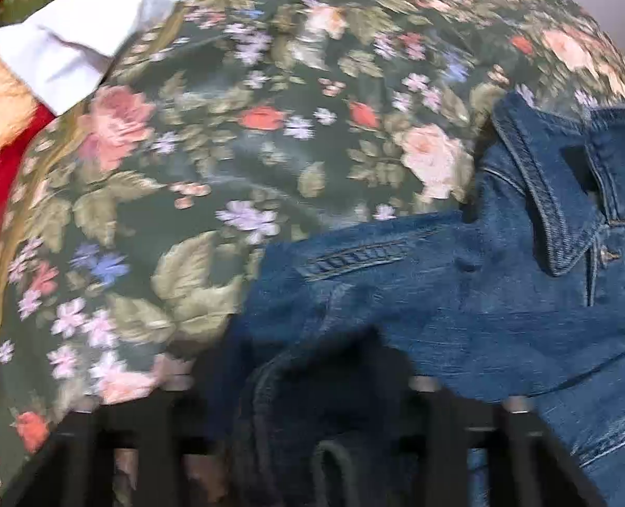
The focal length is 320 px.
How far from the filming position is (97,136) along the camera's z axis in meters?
0.150

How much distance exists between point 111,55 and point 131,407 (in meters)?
0.309

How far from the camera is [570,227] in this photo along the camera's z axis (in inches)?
5.32

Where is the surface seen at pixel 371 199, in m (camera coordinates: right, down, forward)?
(0.032, -0.029, 0.172)

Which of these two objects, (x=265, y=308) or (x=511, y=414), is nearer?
(x=511, y=414)

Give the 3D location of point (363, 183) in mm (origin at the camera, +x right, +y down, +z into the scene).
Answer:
(28, -38, 172)

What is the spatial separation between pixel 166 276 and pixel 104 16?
329 millimetres

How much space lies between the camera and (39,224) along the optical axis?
0.116 meters

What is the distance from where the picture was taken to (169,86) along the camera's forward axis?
163 mm

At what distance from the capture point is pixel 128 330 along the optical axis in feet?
0.357

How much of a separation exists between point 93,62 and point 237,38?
0.620 ft

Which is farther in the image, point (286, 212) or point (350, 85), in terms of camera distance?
point (350, 85)

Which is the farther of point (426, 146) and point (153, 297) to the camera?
point (426, 146)

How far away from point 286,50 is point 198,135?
0.084 meters

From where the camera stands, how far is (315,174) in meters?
0.167

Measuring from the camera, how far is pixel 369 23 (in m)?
0.188

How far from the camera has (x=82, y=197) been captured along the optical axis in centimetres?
13.1

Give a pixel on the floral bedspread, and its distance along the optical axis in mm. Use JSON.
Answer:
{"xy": [247, 124], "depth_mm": 167}
